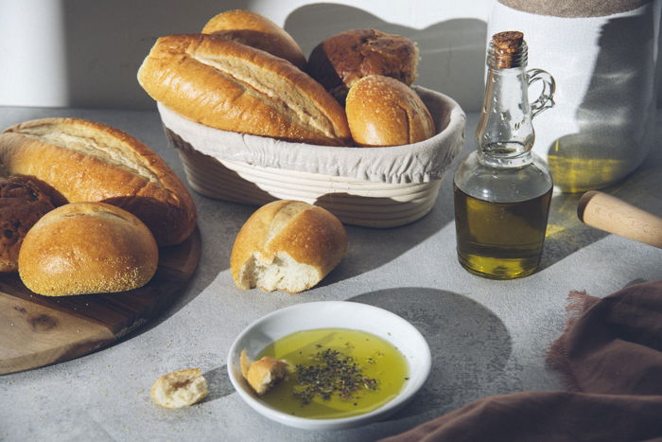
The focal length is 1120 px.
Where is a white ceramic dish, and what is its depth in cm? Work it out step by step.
Position in the image: (333, 320)
Edge pixels: (229, 356), (429, 350)
Span in the image = √((429 - 229)² + (356 - 350)²) = 200 px
True span ≈ 14.5 cm
Depth = focal length × true span / span in the image = 1120 × 14.5 / 200 = 81.2 cm
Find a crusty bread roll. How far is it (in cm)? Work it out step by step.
Position in the image: (240, 91)
Edge pixels: (146, 59), (346, 125)
Span in the image = √((346 - 146)² + (125 - 59)²) = 211 px
True span ≈ 18.3 cm
Depth = focal length × true span / span in the image = 1120 × 18.3 / 211 = 97.1 cm
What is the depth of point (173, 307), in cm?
88.5
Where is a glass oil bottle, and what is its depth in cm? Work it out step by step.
Position in the image: (504, 171)
Edge pixels: (496, 277), (515, 31)
Span in the image = √((515 - 496)² + (277 - 31)²) = 247 px
True span ≈ 19.1 cm
Depth = focal length × true span / span in the image = 1120 × 19.1 / 247 = 86.6 cm
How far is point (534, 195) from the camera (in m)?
0.859
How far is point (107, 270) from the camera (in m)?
0.845
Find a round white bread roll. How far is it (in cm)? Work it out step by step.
Position in the image: (87, 251)
Edge pixels: (18, 256), (156, 246)
Span in the image = √((156 - 18)² + (256 - 246)²) = 138 px
True span ≈ 10.5 cm
Depth = focal length × true span / span in the image = 1120 × 10.5 / 138 = 85.2 cm
